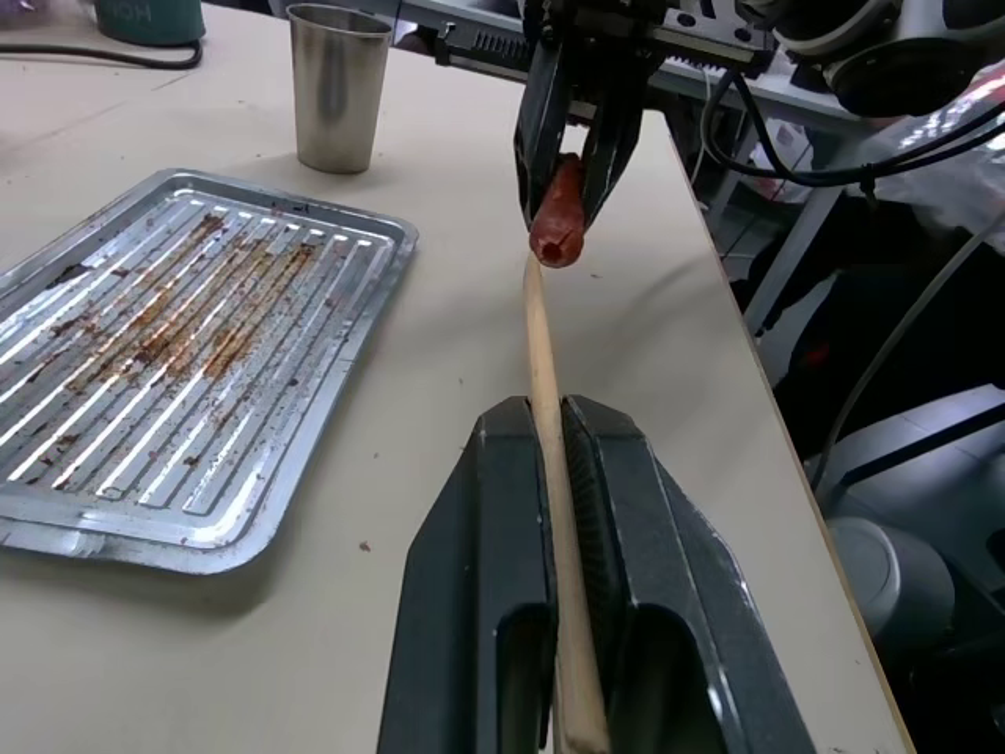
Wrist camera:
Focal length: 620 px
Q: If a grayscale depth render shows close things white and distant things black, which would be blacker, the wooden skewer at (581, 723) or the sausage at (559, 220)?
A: the sausage
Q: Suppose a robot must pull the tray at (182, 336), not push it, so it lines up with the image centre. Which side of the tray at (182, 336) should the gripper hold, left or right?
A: right
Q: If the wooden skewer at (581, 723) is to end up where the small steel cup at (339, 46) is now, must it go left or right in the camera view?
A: left
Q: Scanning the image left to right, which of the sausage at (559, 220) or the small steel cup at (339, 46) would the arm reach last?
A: the sausage
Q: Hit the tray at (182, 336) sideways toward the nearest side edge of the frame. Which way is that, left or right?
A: left
